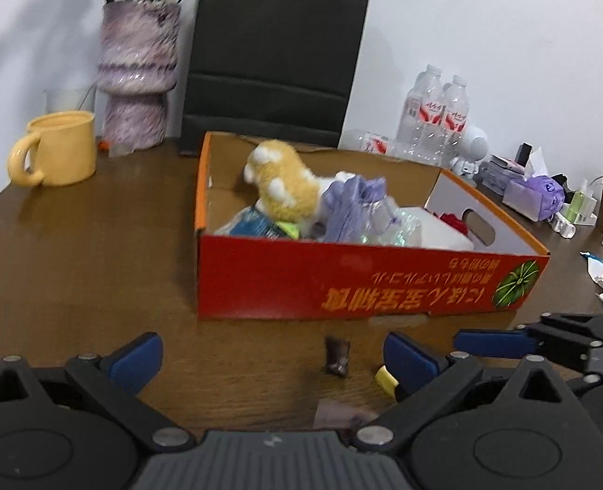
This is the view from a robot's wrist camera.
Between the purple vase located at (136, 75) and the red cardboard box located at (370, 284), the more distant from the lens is the purple vase.
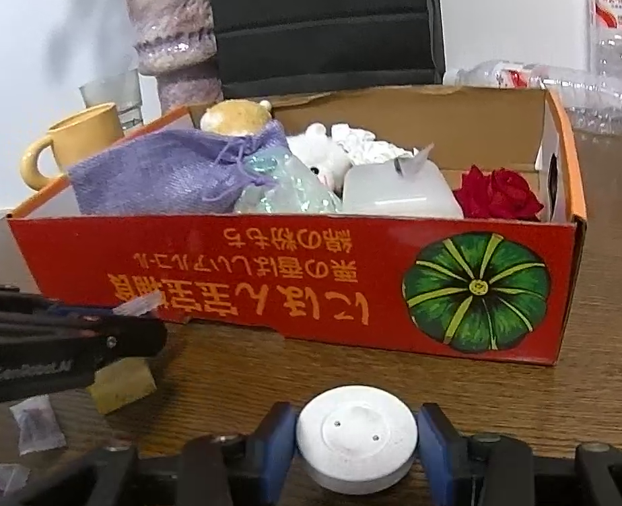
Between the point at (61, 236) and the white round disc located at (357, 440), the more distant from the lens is the point at (61, 236).
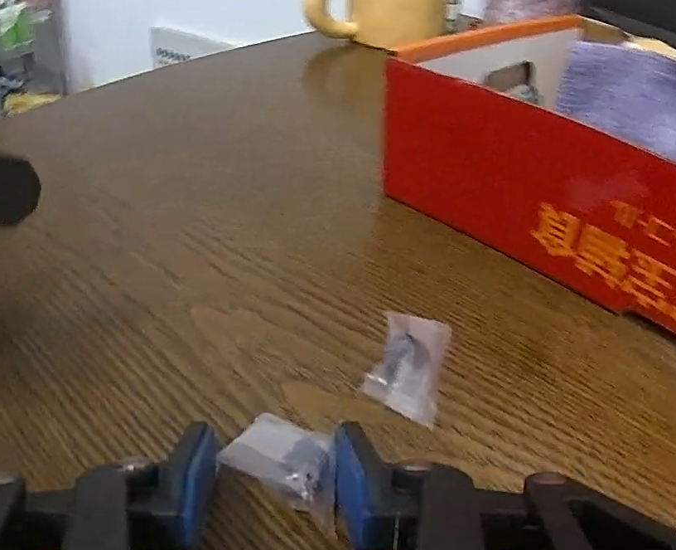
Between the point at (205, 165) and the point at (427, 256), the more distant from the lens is the point at (205, 165).
